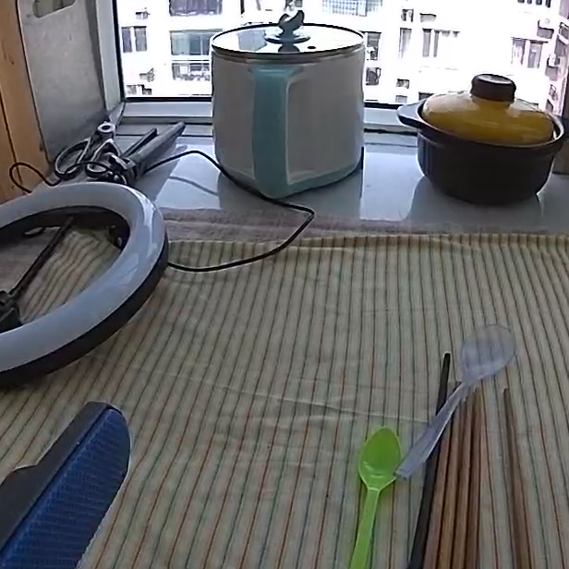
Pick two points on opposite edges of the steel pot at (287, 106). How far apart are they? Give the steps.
Real size ≈ 16.2 cm
Edges: (210, 103), (364, 103)
Size in the image = 364 − 210 = 154 px
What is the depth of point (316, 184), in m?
0.596
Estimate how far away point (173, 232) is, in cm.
51.0
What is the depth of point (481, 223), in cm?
56.3
